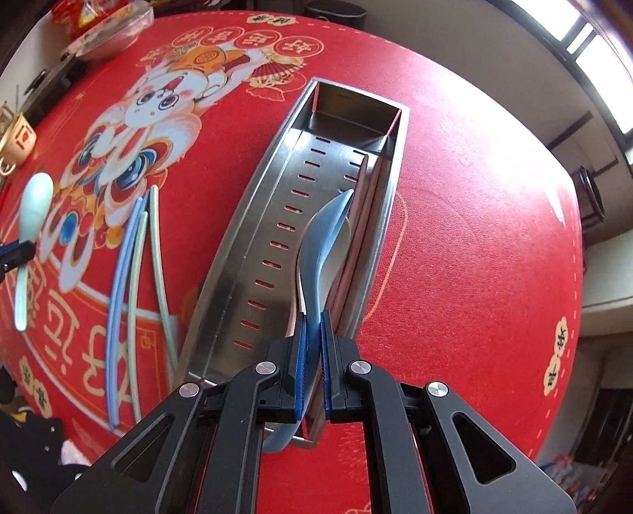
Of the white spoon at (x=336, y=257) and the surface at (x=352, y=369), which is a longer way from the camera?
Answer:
The white spoon at (x=336, y=257).
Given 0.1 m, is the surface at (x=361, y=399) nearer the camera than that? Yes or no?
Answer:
Yes.
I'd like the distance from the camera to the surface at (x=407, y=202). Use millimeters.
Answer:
206 mm.
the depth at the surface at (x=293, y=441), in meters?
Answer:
0.119 m.
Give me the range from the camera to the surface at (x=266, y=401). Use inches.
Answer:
2.7 in.
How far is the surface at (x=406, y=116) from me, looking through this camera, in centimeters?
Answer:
18.1 cm.
